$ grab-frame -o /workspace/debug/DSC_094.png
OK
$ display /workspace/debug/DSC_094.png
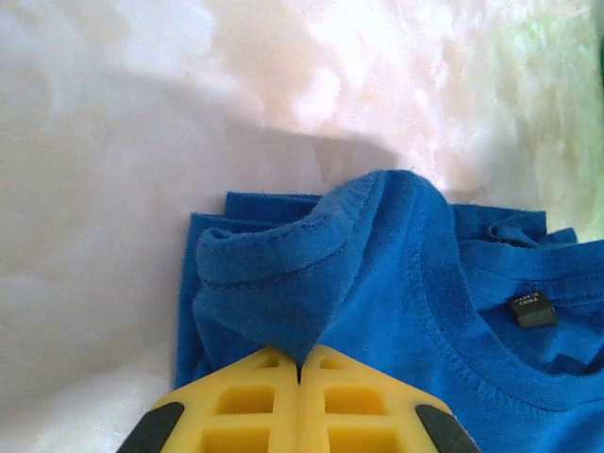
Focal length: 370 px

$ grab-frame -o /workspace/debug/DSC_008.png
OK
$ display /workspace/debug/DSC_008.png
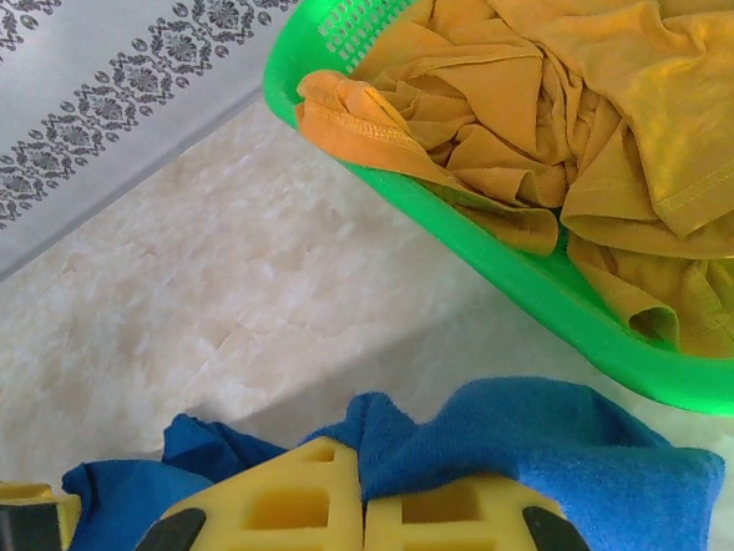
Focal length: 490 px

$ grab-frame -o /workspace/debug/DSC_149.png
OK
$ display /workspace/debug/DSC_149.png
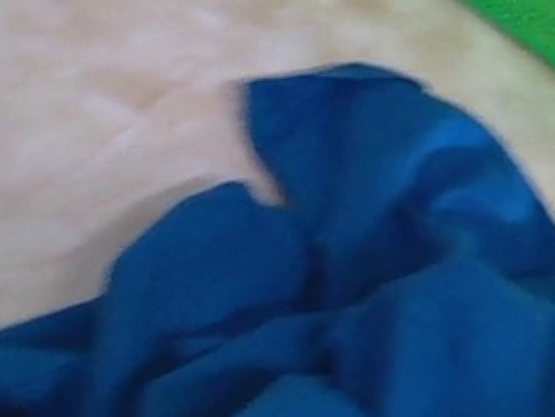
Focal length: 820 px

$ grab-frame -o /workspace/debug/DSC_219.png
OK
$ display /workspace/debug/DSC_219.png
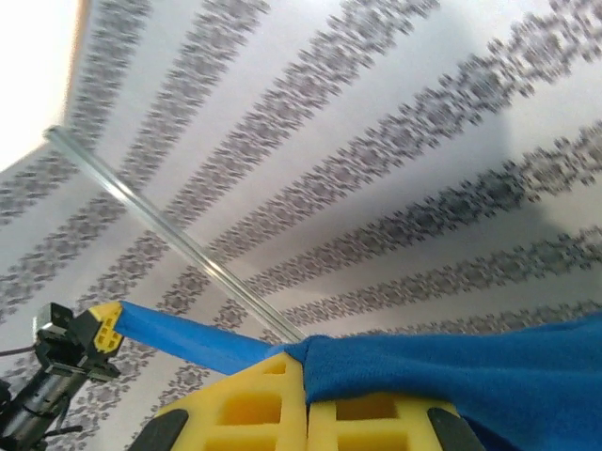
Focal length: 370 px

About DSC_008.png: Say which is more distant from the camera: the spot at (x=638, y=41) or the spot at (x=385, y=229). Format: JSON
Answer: {"estimate": "spot at (x=385, y=229)"}
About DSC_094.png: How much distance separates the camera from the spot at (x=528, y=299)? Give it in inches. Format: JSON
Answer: {"estimate_in": 6.7}
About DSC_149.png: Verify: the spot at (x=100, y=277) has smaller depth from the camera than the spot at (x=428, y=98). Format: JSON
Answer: {"estimate": true}
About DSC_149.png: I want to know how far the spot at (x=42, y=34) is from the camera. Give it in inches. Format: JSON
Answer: {"estimate_in": 15.8}
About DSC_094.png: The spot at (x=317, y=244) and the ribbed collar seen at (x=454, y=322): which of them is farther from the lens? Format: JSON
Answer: {"estimate": "ribbed collar seen at (x=454, y=322)"}
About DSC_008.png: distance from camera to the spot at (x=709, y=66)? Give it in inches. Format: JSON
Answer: {"estimate_in": 10.0}
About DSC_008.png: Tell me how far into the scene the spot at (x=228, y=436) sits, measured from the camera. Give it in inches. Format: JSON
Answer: {"estimate_in": 14.0}
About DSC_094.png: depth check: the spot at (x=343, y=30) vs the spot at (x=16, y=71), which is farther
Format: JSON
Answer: {"estimate": "spot at (x=343, y=30)"}
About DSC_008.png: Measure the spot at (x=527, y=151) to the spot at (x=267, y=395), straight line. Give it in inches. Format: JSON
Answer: {"estimate_in": 9.8}
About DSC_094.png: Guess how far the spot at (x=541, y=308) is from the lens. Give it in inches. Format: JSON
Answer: {"estimate_in": 6.6}
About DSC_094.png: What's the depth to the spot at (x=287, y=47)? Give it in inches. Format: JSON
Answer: {"estimate_in": 5.0}
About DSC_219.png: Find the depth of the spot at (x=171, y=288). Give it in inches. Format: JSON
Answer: {"estimate_in": 35.4}
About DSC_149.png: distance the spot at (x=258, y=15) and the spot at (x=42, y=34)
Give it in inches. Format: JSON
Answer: {"estimate_in": 4.7}
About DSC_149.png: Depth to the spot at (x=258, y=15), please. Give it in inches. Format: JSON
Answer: {"estimate_in": 17.9}
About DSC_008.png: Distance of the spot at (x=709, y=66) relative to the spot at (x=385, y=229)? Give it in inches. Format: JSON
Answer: {"estimate_in": 8.4}
